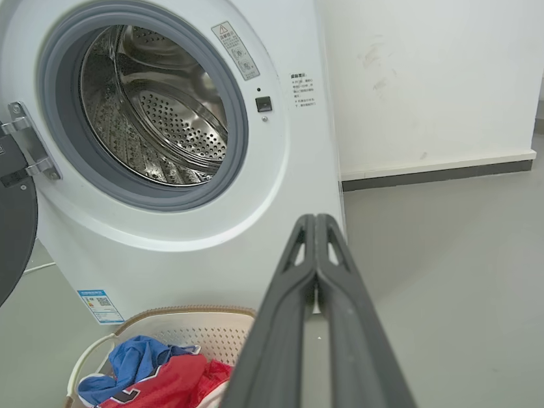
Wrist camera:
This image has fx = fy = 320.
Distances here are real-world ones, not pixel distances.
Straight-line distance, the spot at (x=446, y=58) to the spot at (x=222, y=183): 79.4 cm.
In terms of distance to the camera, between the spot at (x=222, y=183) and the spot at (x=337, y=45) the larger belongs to the spot at (x=337, y=45).
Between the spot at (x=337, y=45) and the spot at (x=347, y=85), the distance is 11.9 cm.
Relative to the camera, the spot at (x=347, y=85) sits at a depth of 99.6 cm.
